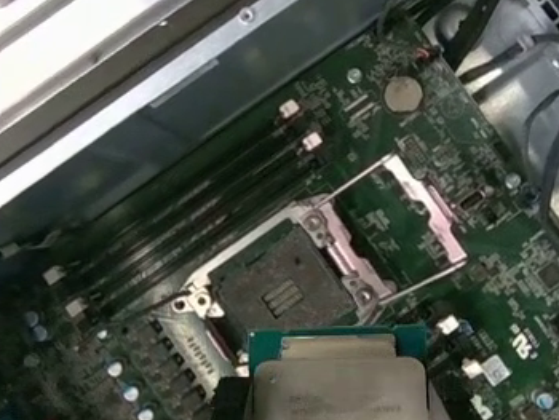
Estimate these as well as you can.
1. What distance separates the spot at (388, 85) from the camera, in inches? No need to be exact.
13 in
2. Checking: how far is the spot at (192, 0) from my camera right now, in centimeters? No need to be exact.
19 cm
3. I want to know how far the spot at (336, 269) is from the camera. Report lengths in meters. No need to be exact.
0.33 m
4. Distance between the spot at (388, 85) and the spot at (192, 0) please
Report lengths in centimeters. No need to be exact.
16 cm
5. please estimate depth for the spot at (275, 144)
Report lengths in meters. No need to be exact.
0.33 m
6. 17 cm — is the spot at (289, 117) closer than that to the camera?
No
